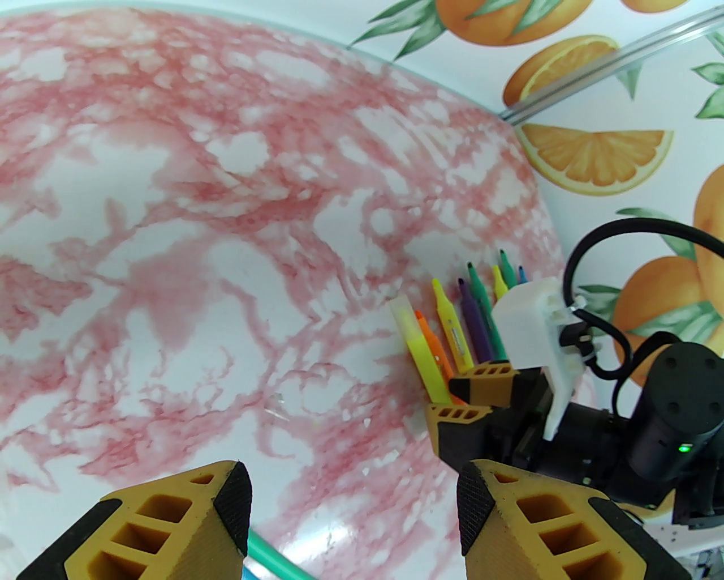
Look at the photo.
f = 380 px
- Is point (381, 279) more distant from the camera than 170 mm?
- Yep.
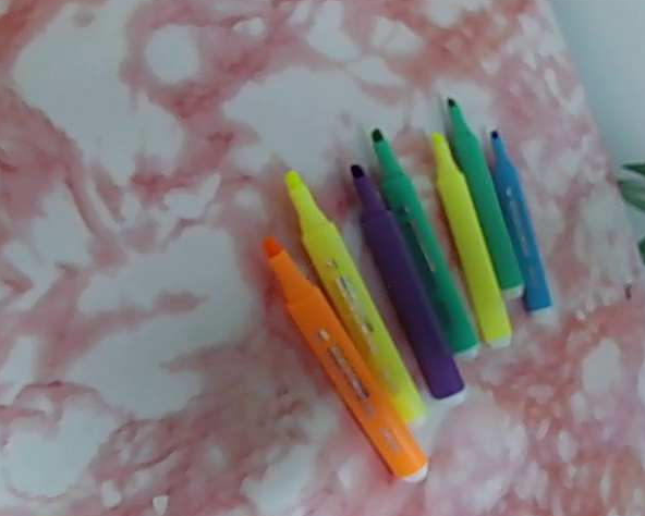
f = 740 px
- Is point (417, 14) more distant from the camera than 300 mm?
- Yep.
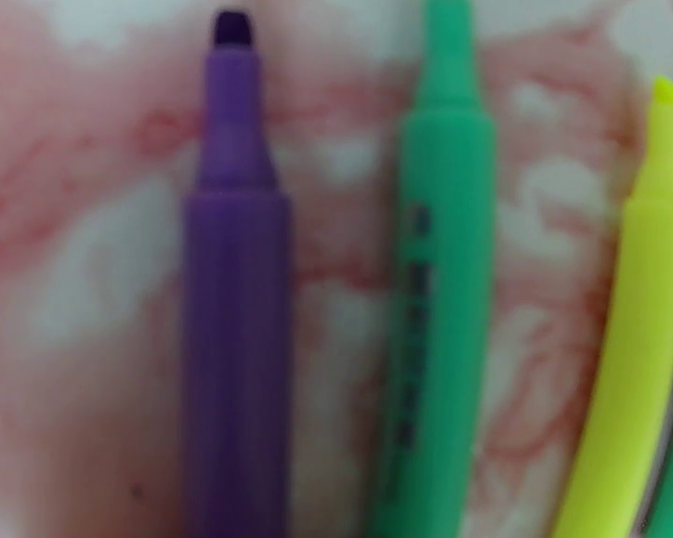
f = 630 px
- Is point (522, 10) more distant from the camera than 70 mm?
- Yep.
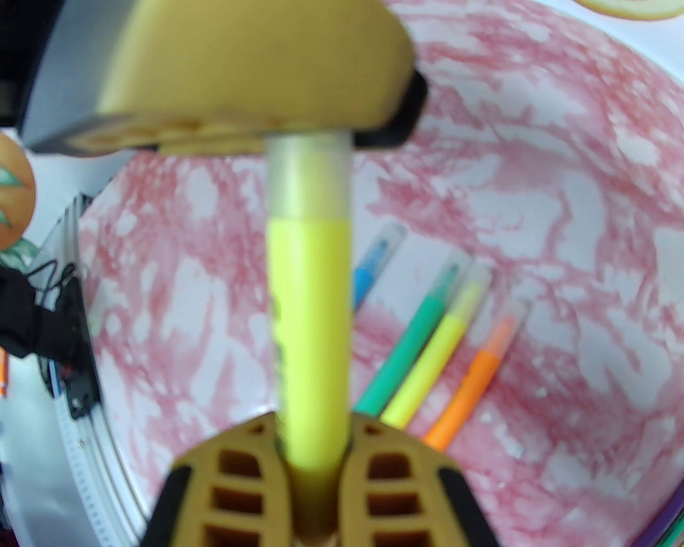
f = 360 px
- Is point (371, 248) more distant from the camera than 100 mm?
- Yep.
